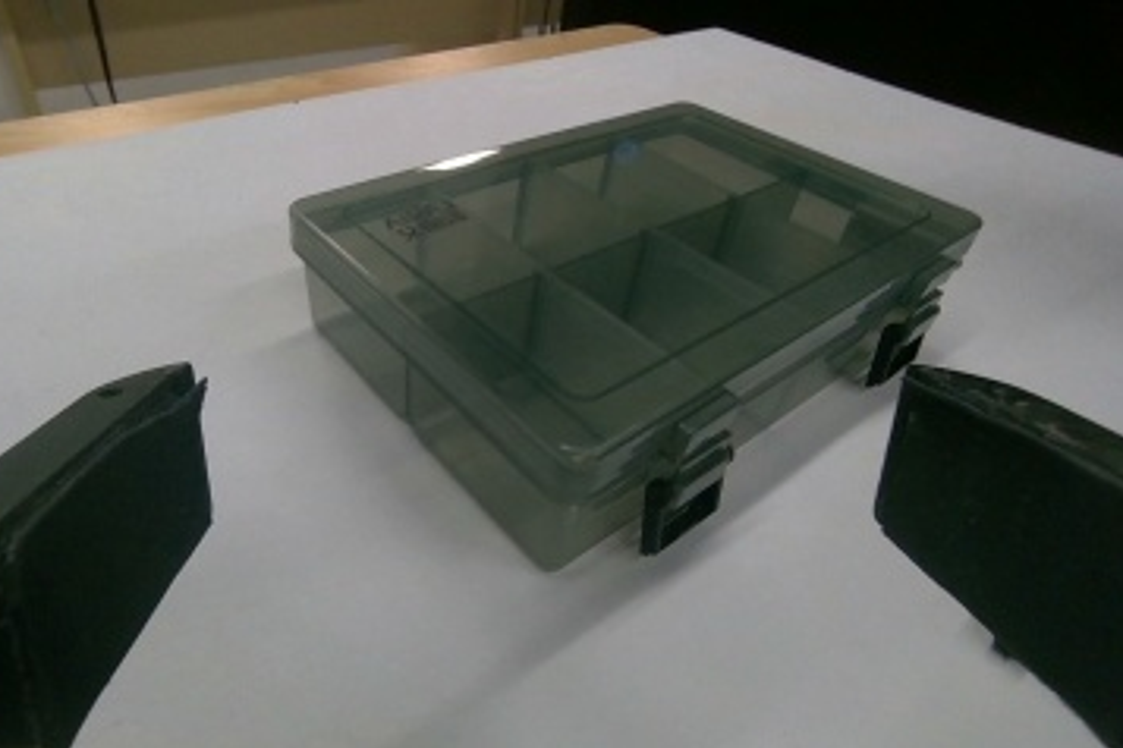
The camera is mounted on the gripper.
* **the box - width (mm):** 203
